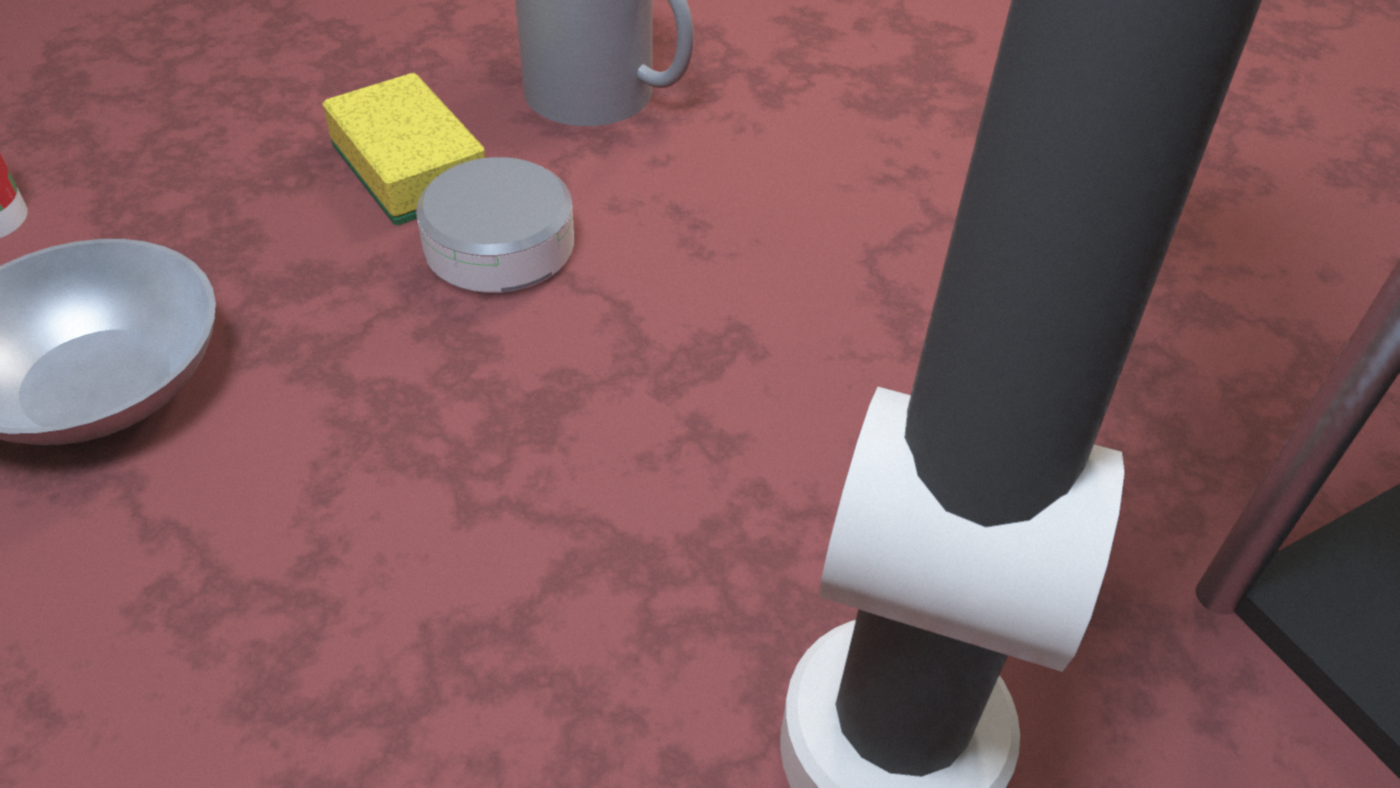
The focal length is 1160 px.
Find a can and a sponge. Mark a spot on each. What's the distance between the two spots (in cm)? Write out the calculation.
Can: at (496, 225), depth ≈ 62.5 cm
Sponge: at (398, 141), depth ≈ 67.7 cm
Offset across the image ≈ 8.7 cm
Depth offset = 67.7 - 62.5 = 5.2 cm
Straight-line distance = sqrt(offset across the image^2 + depth offset^2) = sqrt(8.7^2 + 5.2^2) = 10.1 cm
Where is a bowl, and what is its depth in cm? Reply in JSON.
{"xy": [97, 337], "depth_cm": 60.2}
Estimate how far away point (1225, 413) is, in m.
0.597
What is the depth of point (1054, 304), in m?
0.279
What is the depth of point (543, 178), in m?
0.655
